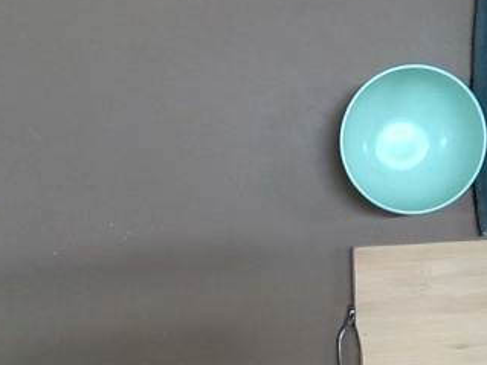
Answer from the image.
(1) If arms enter from the left and right edges of the photo and the nearer arm always does the grasp, should the left arm take the mint bowl seen at [414, 127]?
Solution: no
(2) After the wrist spins the camera 360 degrees about its viewing axis, where does the cutting board seen at [475, 356] appear, left or right?
Solution: right
(3) Suppose two grippers wait at opposite side edges of the image. Which one, right or left, has the longer reach to the mint bowl seen at [414, 127]?
Solution: left
